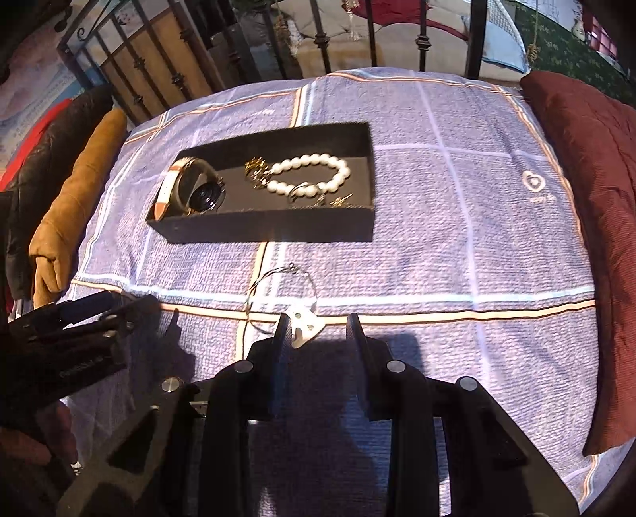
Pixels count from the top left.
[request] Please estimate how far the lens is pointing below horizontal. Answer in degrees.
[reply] Approx. 59 deg.
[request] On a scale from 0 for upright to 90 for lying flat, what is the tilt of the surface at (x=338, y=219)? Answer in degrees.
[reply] Approx. 1 deg.
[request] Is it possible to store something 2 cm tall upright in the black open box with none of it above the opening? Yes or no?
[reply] Yes.
